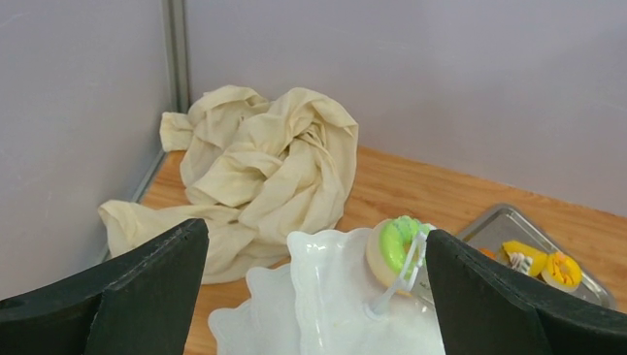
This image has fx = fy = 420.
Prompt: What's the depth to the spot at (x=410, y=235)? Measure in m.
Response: 0.345 metres

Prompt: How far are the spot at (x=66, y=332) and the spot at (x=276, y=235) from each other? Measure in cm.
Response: 51.0 centimetres

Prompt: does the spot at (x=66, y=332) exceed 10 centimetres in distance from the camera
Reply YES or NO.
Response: NO

